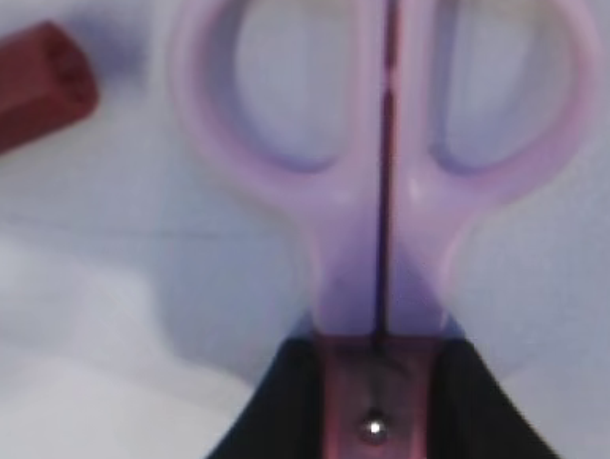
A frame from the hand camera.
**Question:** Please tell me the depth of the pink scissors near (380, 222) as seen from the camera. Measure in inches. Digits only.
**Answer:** 4.1

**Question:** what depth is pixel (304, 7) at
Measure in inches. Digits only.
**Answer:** 3.7

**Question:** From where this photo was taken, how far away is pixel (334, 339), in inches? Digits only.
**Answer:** 4.3

